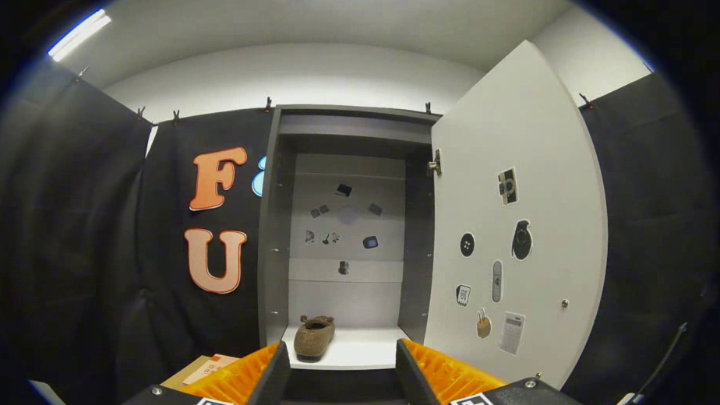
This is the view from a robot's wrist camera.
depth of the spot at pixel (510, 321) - 22 cm
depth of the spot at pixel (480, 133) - 35 cm
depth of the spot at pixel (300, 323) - 67 cm
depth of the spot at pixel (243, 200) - 91 cm
